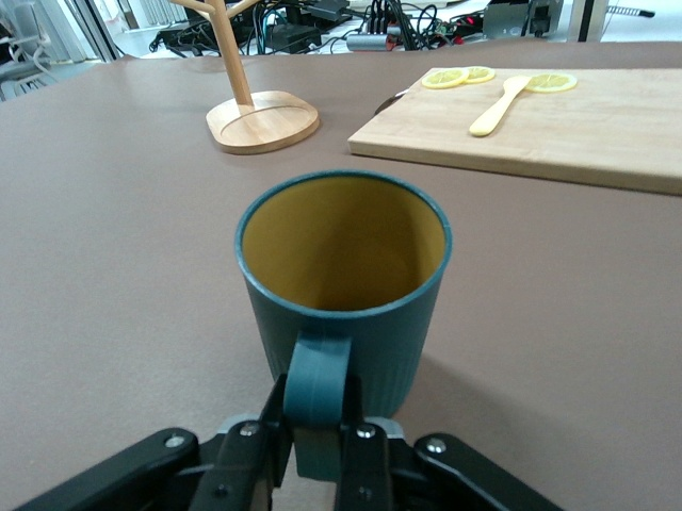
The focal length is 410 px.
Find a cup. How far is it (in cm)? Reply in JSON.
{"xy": [344, 250], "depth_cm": 19.3}
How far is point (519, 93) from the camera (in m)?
0.458
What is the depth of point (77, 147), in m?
0.620
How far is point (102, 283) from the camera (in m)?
0.336
